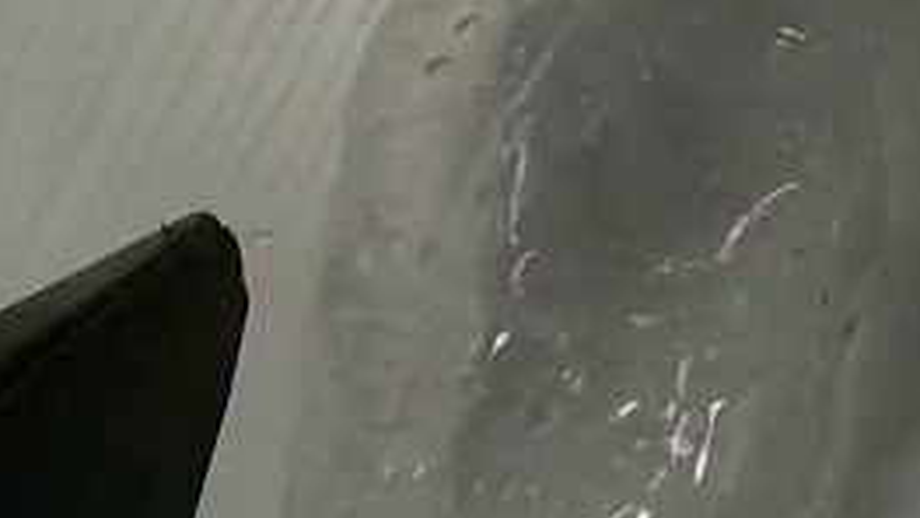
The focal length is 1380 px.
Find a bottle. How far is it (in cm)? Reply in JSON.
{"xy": [606, 204], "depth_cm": 17.5}
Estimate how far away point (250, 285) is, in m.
0.207
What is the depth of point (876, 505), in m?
0.201
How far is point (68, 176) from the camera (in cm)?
20.6
